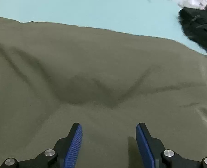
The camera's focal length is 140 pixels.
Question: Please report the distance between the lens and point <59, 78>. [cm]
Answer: It's roughly 13.3 cm from the lens.

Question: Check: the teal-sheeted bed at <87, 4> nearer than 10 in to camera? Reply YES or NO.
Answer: NO

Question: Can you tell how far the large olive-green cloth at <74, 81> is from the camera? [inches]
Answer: Estimated at 5.2 in.

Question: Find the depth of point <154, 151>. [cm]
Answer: About 7.2 cm from the camera.

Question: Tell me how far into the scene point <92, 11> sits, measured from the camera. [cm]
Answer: Depth: 43.2 cm.

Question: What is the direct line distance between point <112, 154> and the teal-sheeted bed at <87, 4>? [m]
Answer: Close to 0.525 m.

